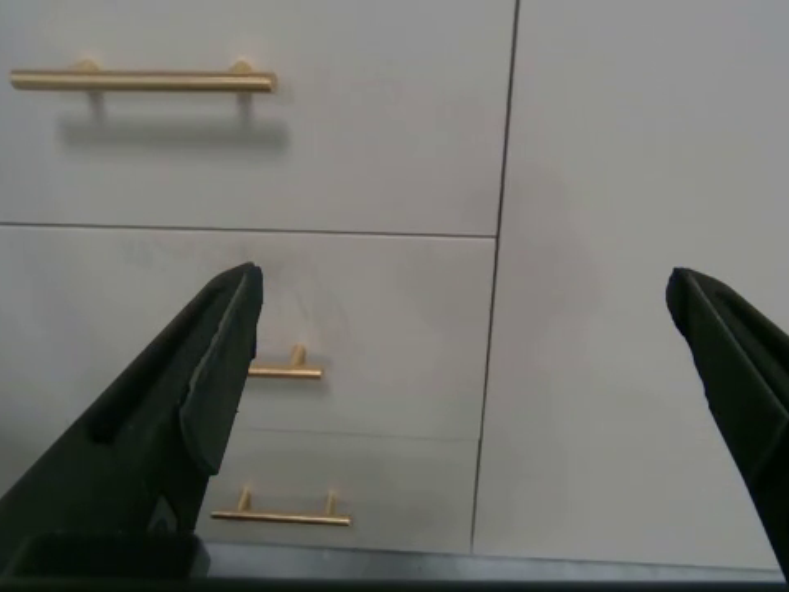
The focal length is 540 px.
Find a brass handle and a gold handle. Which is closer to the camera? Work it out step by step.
Brass handle: pixel (273, 370), depth ~ 44.3 cm
Gold handle: pixel (87, 79), depth ~ 28.2 cm
Depths: 28.2 < 44.3
Closer to the camera: gold handle
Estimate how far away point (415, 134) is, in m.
0.33
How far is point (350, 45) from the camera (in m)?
0.29
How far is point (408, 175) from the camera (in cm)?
34.3
